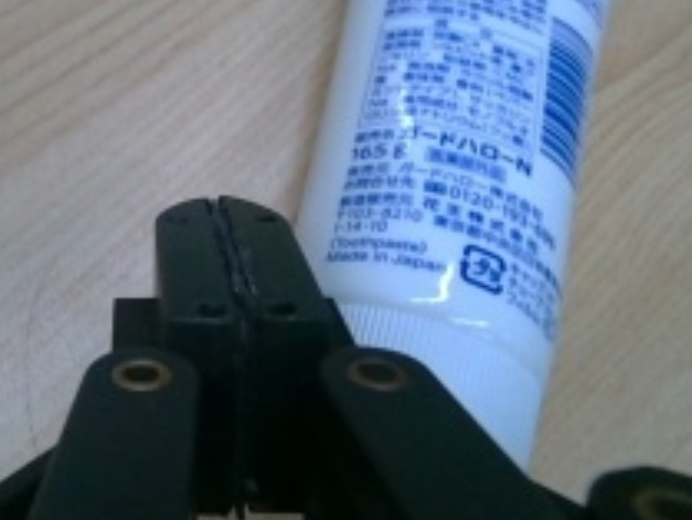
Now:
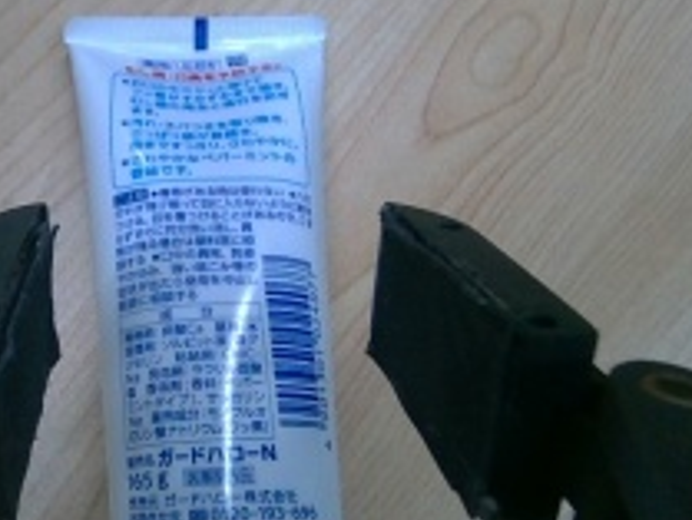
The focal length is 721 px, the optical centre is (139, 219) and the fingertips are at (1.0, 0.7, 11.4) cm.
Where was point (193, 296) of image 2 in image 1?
[475, 18]
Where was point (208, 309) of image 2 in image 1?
[488, 32]
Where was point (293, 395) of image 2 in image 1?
[555, 136]
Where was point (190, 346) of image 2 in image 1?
[462, 53]
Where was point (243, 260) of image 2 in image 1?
[532, 12]
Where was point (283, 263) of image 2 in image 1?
[569, 32]
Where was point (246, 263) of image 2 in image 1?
[535, 15]
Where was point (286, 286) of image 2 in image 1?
[568, 49]
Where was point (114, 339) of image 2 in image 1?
[370, 35]
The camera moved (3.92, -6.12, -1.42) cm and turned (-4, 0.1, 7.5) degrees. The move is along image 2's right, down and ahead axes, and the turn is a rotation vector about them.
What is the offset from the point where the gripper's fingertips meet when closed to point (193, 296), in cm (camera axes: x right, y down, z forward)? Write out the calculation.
Same point in image 1: (475, 18)
Lens distortion: small
Without the rotation = (475, 18) rotated by (4, -0.1, -7.5) degrees = (449, -81)
Parallax in y = -81 − 296 = -377 px
Pixels from centre = -81 − 219 = -300 px
Depth = (focal length × move down − pixels from centre × move ahead) / parallax = (721 × (-6.12) − (-300) × (-1.42)) / (-377) = (-4412.52 − 426) / (-377) = -4838.52 / (-377) = 12.8 cm
Right of the camera = (x − centre x) × depth / focal length = (193 − 139) × 12.8 / 721 = 1.0 cm
Down from the camera = (y − centre y) × depth / focal length = (296 − 219) × 12.8 / 721 = 1.4 cm
From the fingertips = (right, down, depth) − fingertips = (1.0, 1.4, 12.8) − (1.0, 0.7, 11.4) = (0.0, 0.7, 1.4) cm
Between the fingers? maybe
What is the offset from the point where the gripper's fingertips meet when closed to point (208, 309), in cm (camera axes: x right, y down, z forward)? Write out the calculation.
Same point in image 1: (488, 32)
Lens distortion: small
Without the rotation = (488, 32) rotated by (4, -0.1, -7.5) degrees = (463, -68)
Parallax in y = -68 − 309 = -377 px
Pixels from centre = -68 − 219 = -287 px
Depth = (focal length × move down − pixels from centre × move ahead) / parallax = (721 × (-6.12) − (-287) × (-1.42)) / (-377) = (-4412.52 − 407.54) / (-377) = -4820.06 / (-377) = 12.8 cm
Right of the camera = (x − centre x) × depth / focal length = (208 − 139) × 12.8 / 721 = 1.2 cm
Down from the camera = (y − centre y) × depth / focal length = (309 − 219) × 12.8 / 721 = 1.6 cm
From the fingertips = (right, down, depth) − fingertips = (1.2, 1.6, 12.8) − (1.0, 0.7, 11.4) = (0.2, 0.9, 1.4) cm
Between the fingers? maybe
